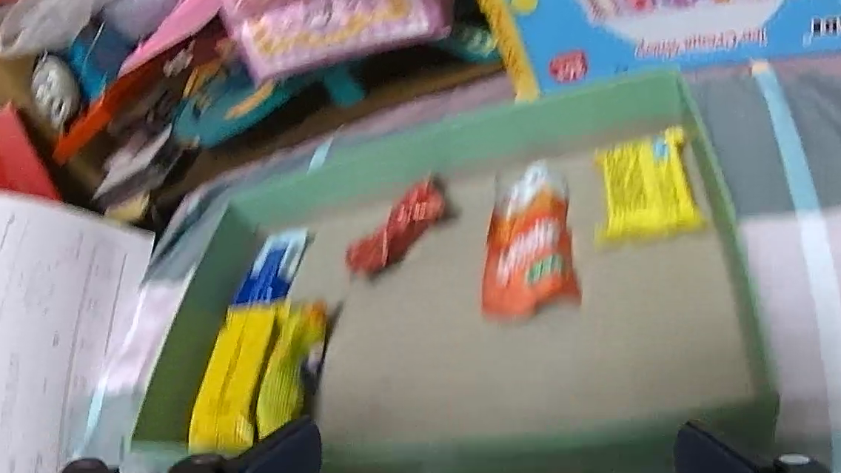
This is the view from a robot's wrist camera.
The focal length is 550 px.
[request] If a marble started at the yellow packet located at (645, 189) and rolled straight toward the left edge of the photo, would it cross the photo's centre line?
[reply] Yes
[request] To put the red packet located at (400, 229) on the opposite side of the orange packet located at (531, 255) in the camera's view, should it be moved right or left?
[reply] Right
